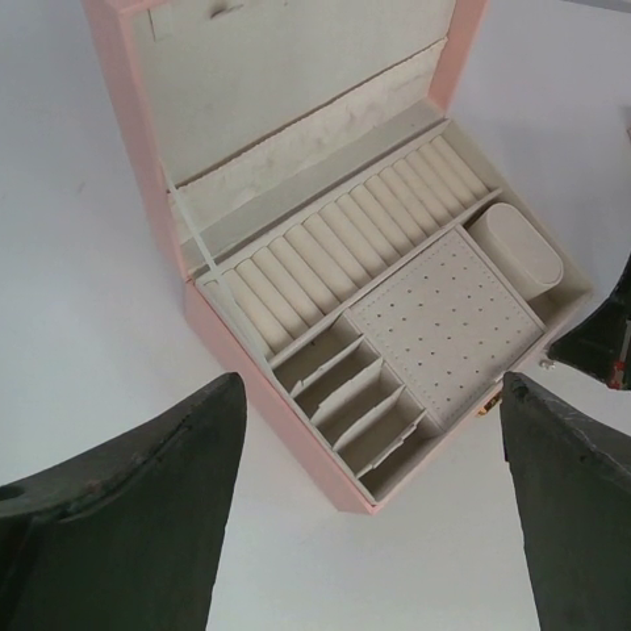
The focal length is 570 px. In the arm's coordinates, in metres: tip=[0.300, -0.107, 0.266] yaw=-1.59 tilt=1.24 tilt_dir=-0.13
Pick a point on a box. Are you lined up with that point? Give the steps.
Box: pixel (318, 184)
Where the gripper would land if lowered vertically: (257, 464)
Gap right in the image ≈ 0.019 m
Gap up in the image ≈ 0.173 m
Image right, in the arm's axes = (cos(yaw), sin(yaw)) = (cos(-1.59), sin(-1.59)) = (-0.019, -1.000)
Image up, in the arm's axes = (-sin(yaw), cos(yaw)) = (1.000, -0.019)
Move = gap right × image right + gap up × image up = 0.019 × (-0.019, -1.000) + 0.173 × (1.000, -0.019) = (0.173, -0.022) m
Goal = tip + move = (0.300, -0.107) + (0.173, -0.022) = (0.473, -0.129) m
Length of the move = √(0.173² + (-0.022)²) = 0.174 m
Lined up (within 0.02 m)? 0.174 ≥ 0.02, so no
